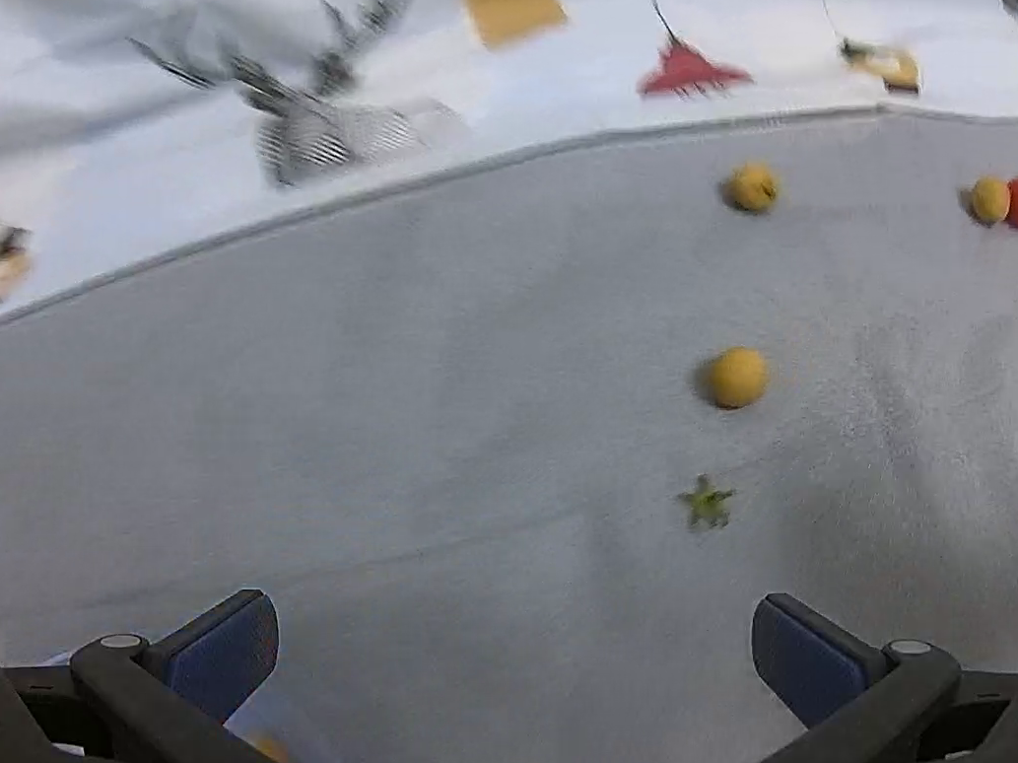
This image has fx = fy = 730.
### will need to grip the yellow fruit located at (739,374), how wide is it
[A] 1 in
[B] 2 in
A

